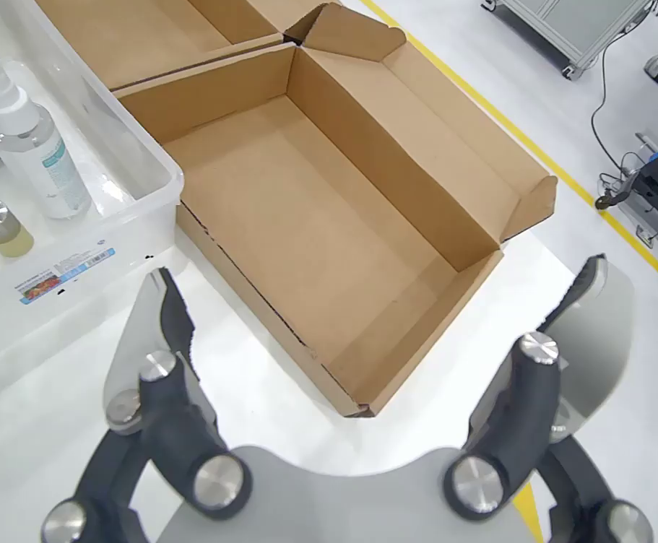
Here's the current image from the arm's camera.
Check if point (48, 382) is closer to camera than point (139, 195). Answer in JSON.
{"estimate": true}
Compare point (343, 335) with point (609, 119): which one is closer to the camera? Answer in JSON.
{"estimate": "point (343, 335)"}
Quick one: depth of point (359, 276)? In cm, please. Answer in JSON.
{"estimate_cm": 35.8}
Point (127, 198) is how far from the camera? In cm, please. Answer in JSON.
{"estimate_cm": 32.8}
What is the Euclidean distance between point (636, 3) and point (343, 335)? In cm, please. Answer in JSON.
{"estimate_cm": 319.3}
